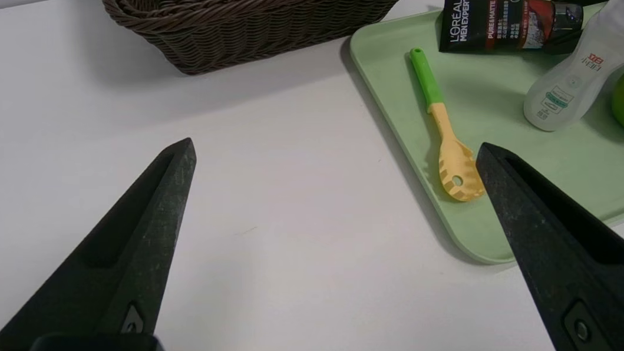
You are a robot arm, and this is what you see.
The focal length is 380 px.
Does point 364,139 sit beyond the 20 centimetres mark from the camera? Yes
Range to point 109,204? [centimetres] 30.8 centimetres
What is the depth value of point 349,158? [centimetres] 33.7 centimetres
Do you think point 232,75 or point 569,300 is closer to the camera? Point 569,300
